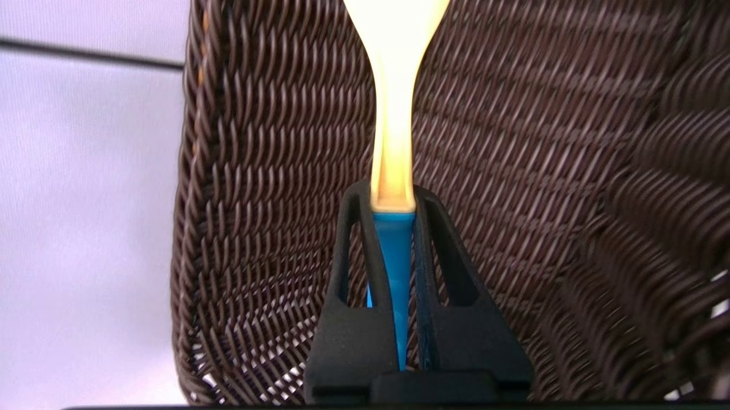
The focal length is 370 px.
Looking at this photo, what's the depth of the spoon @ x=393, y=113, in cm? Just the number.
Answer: 12
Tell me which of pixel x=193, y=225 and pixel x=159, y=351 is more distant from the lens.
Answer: pixel x=159, y=351
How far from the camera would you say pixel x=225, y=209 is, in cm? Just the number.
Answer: 18
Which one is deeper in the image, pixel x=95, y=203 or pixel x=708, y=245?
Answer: pixel x=95, y=203
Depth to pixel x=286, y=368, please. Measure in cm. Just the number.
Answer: 22
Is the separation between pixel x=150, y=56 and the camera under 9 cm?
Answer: nope
